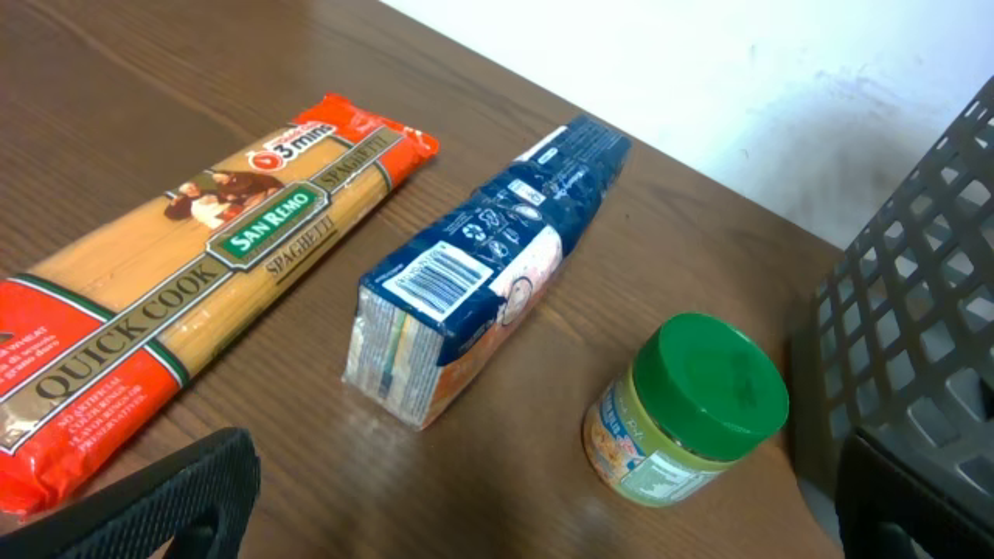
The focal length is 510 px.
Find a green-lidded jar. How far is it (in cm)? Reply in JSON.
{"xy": [691, 409], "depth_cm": 21.1}
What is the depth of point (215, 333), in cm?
22.9
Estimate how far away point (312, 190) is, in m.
0.299
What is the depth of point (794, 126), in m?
0.511
